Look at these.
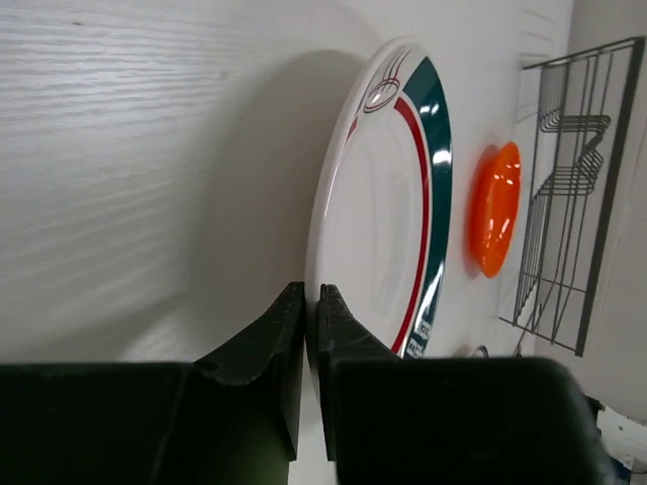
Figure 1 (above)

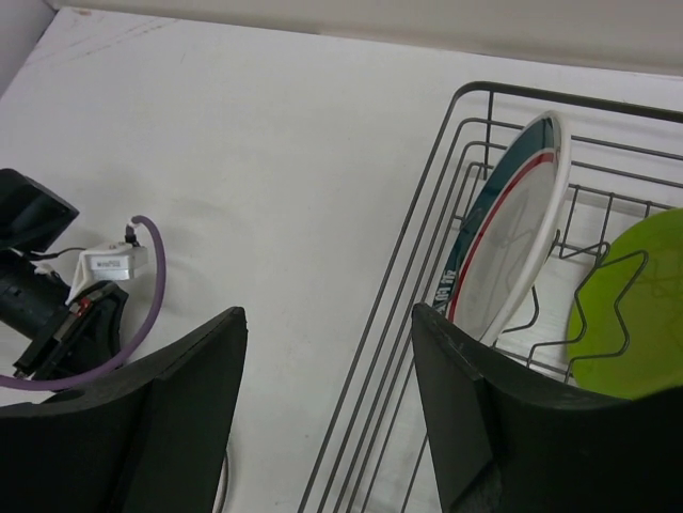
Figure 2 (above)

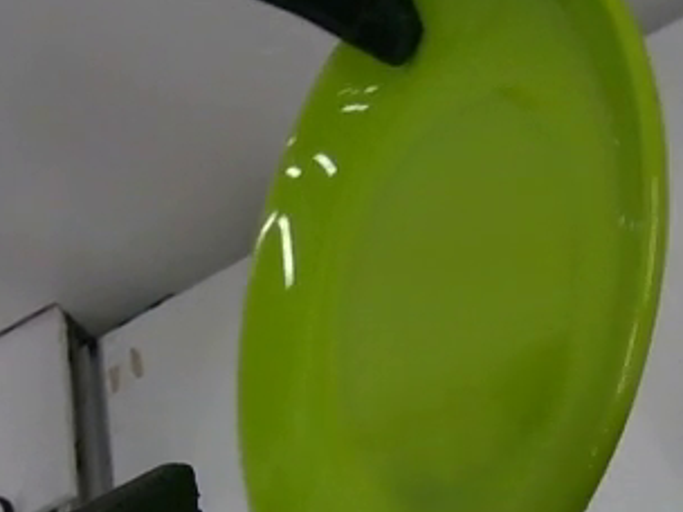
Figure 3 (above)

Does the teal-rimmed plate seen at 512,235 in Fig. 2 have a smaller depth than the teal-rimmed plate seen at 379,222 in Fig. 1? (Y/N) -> N.
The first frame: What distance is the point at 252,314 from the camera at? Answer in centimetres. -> 16.8 centimetres.
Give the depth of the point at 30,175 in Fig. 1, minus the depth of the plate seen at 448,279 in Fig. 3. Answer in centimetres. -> -9.5 centimetres.
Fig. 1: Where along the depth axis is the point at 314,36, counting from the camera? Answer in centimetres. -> 17.0 centimetres.
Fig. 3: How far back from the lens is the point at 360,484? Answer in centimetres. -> 19.7 centimetres.
